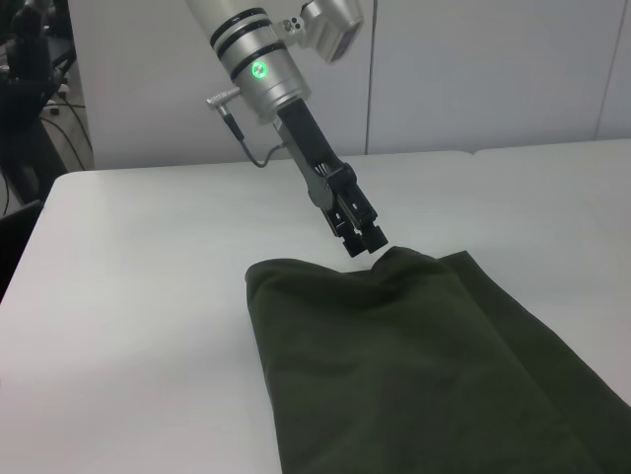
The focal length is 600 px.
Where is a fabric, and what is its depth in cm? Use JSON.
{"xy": [406, 365], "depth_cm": 46.3}
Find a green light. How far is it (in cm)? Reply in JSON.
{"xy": [259, 68], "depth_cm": 49.0}
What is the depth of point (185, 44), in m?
0.811
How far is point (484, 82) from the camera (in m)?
0.917
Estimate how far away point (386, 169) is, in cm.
85.6
